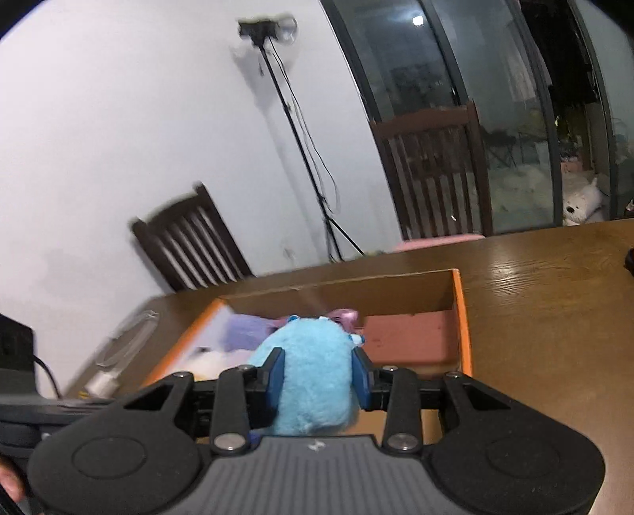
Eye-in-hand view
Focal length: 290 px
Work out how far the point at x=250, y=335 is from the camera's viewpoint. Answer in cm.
35.0 cm
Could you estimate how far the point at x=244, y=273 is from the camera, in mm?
1164 mm
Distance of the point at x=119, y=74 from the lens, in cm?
65.4 cm
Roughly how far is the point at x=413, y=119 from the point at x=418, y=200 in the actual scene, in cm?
35.5 cm
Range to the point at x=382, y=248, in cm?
191.0 cm
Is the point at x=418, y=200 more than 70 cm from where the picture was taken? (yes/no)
yes
